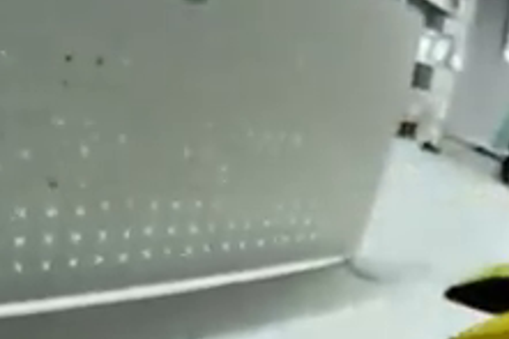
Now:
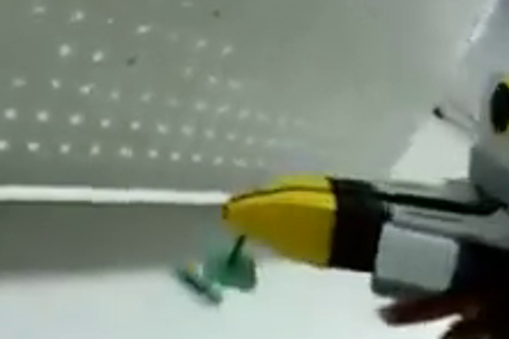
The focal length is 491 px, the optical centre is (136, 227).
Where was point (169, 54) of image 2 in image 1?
[115, 169]
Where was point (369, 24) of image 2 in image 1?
[296, 95]
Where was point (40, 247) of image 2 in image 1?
out of view
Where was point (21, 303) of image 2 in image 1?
out of view
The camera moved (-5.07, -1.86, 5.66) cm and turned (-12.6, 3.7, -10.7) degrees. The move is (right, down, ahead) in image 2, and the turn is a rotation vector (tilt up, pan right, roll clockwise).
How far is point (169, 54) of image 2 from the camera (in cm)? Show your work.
In image 1: (115, 169)
Lens distortion: too large to triangulate
Depth by eye ≈ 34.2 cm
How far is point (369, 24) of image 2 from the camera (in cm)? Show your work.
In image 1: (296, 95)
Lens distortion: too large to triangulate
Depth by eye ≈ 39.7 cm
